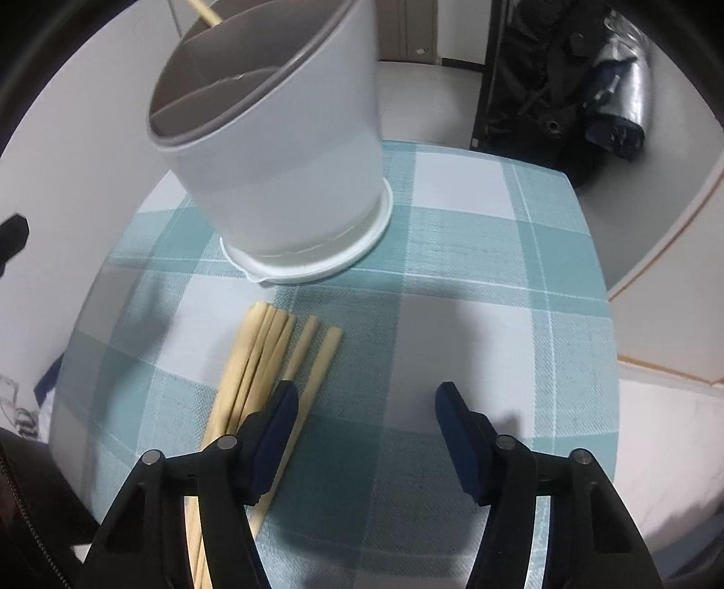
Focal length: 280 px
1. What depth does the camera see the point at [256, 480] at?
0.066 m
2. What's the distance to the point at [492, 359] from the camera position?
0.129 m
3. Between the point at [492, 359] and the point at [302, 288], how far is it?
0.110 m
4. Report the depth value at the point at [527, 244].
0.159 m
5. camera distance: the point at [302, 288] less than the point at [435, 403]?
no
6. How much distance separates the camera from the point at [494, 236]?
0.163 m
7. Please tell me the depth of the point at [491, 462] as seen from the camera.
0.069 m
